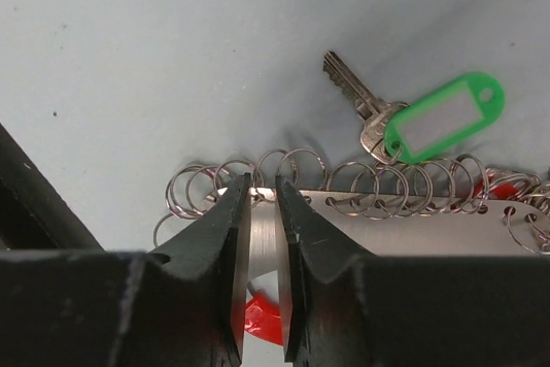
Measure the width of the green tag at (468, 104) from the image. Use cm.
2.3 centimetres
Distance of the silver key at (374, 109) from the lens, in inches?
6.5 inches
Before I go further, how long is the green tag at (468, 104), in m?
0.050 metres
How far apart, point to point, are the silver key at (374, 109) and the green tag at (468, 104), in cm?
3.6 centimetres
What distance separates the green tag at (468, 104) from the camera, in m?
0.158 metres
